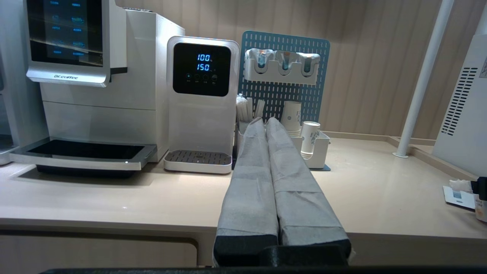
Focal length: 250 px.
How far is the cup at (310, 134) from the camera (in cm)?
77.3
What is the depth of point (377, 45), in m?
1.061
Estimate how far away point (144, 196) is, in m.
0.551
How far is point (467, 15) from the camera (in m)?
1.042
